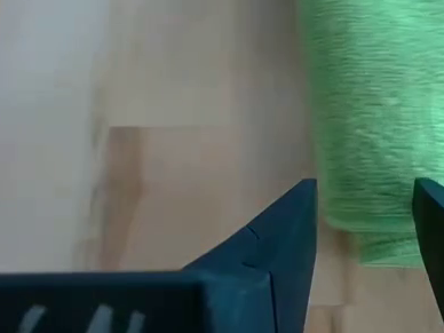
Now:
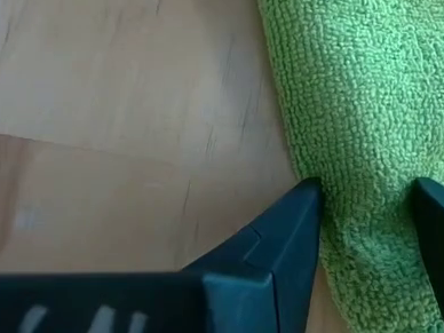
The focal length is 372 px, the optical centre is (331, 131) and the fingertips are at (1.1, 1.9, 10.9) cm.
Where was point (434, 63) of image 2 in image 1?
[442, 26]
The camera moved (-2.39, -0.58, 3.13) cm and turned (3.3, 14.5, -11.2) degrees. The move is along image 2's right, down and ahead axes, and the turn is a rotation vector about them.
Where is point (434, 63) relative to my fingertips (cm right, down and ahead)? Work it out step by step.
Same point in image 1: (442, 26)
Lens distortion: small
Without the rotation = (442, 26) rotated by (-3.3, -14.5, 11.2) degrees = (359, 66)
Shift in x = 359 - 434 = -75 px
Pixels from centre = 359 - 331 = 28 px
Depth = (focal length * move right - pixels from centre * move ahead) / shift = (372 * (-2.39) - 28 * 3.13) / (-75) = (-889.08 - 87.64) / (-75) = -976.72 / (-75) = 13.0 cm
Right of the camera = (x - centre x) * depth / focal length = (434 - 331) * 13.0 / 372 = 3.6 cm
Down from the camera = (y - centre y) * depth / focal length = (63 - 131) * 13.0 / 372 = -2.4 cm
Offset = (right, down, depth) - fingertips = (3.6, -2.4, 13.0) - (1.1, 1.9, 10.9) = (2.5, -4.3, 2.1) cm
Between the fingers? no
